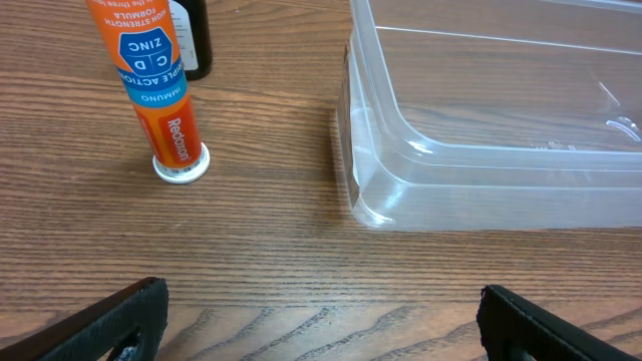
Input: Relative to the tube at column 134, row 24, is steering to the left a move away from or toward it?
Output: toward
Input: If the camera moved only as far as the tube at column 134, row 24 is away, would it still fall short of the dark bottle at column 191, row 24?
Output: yes
